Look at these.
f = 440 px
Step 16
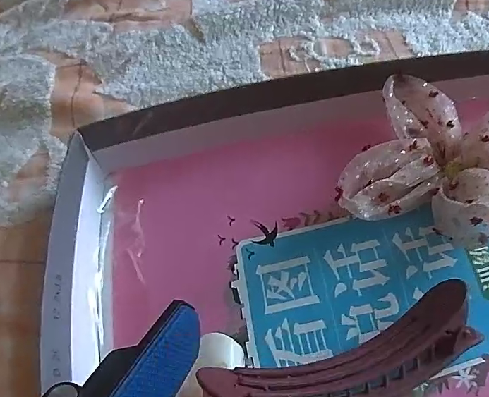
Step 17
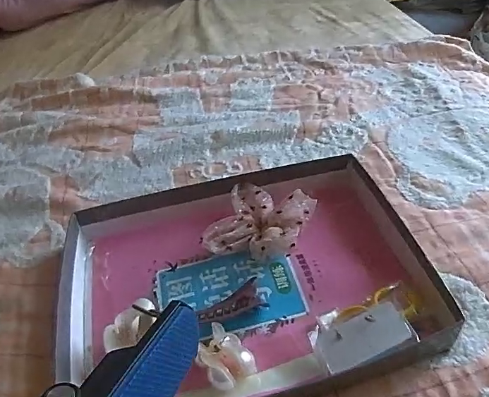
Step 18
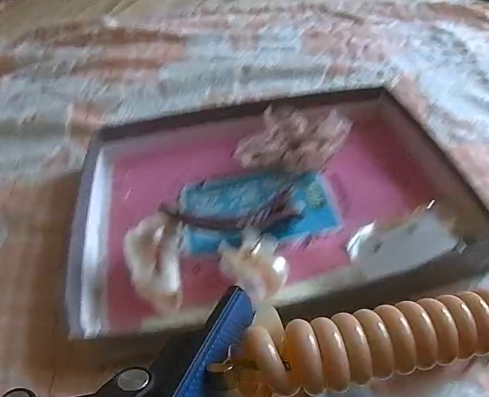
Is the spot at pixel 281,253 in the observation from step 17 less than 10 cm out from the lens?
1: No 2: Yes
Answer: 1
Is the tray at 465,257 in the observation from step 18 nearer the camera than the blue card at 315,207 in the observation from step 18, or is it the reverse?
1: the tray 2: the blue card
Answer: 1
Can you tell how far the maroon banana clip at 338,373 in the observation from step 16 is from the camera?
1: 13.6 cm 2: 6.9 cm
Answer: 1
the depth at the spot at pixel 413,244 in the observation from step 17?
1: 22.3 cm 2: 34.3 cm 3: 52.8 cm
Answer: 2
